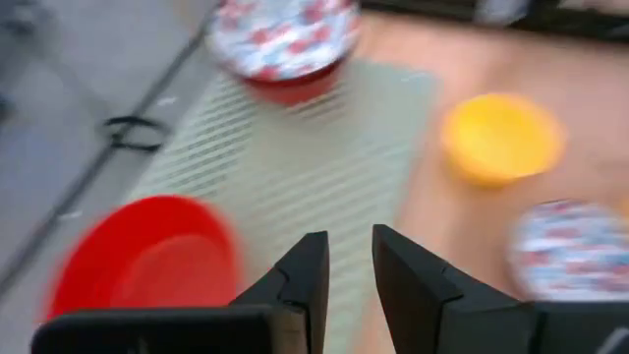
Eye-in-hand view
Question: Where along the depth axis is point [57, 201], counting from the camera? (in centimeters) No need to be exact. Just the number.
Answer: 142

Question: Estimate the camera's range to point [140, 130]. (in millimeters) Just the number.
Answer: 1568

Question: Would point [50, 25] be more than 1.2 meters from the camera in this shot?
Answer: Yes.

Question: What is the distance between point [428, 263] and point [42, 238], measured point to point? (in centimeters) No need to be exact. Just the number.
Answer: 176

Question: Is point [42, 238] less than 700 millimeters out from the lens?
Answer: No.

